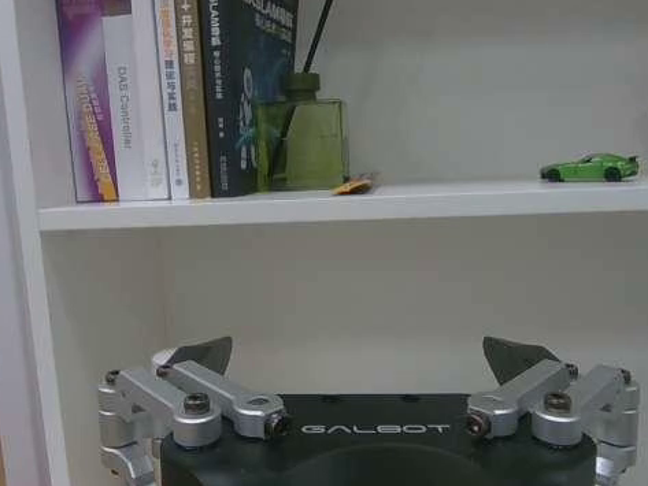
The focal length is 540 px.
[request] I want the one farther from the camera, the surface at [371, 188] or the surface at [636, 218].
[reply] the surface at [636, 218]
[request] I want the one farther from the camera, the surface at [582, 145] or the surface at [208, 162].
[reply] the surface at [582, 145]
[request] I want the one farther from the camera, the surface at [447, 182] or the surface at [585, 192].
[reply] the surface at [447, 182]
